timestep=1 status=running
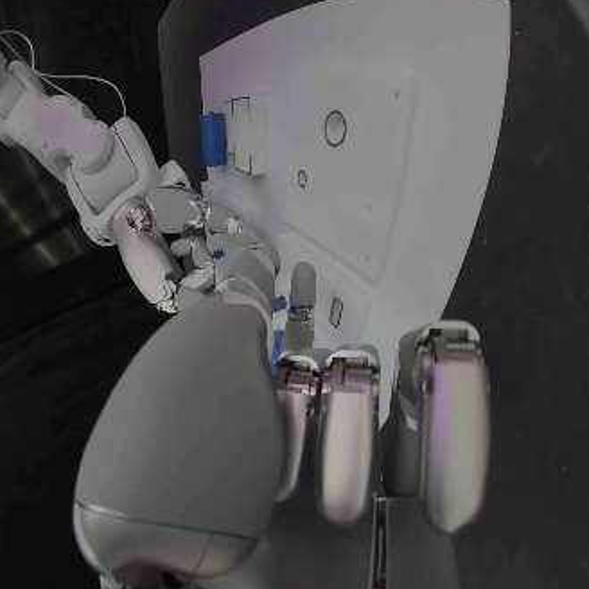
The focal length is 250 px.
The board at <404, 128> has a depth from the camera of 5.1 inches.
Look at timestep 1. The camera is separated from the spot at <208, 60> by 10.8 inches.
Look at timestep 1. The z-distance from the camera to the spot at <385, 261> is 6.6 inches.
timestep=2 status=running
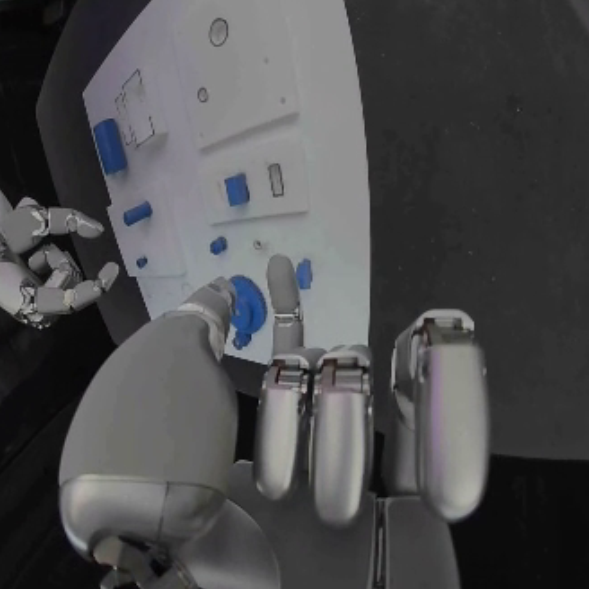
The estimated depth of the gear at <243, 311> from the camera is 10.2 inches.
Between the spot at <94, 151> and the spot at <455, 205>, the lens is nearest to the spot at <455, 205>.
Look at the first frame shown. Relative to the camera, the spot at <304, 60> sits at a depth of 6.5 inches.
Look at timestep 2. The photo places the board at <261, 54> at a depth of 6.4 inches.
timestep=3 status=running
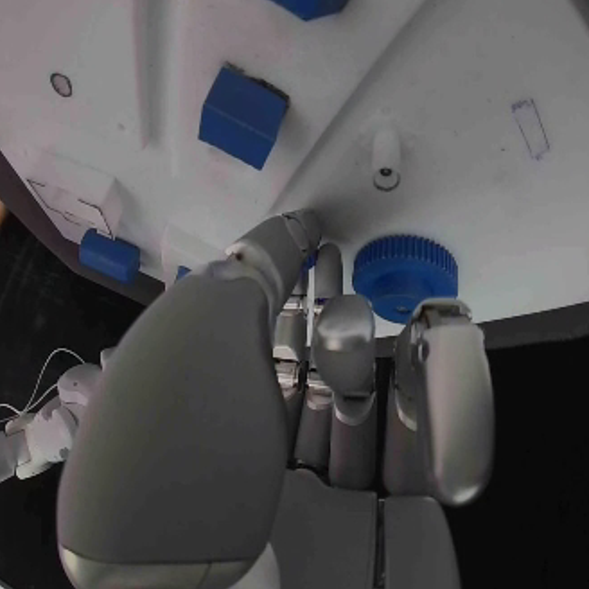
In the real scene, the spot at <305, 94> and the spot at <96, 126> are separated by 3.7 inches, point to point.
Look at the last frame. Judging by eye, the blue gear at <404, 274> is 4.6 inches from the camera.
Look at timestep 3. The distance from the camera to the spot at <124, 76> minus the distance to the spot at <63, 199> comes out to -2.1 inches.
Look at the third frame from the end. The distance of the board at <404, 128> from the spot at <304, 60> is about 3.8 inches.
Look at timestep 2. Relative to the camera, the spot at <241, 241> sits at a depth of 9.8 inches.
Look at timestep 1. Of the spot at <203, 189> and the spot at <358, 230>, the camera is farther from the spot at <203, 189>.
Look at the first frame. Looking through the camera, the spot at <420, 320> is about 6.1 inches away.
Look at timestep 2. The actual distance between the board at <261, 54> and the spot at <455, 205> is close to 6.8 inches.
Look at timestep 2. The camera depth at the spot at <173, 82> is 7.9 inches.
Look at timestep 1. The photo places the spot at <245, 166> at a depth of 9.7 inches.
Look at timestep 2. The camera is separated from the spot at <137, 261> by 11.6 inches.
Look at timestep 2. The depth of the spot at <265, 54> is 6.3 inches.
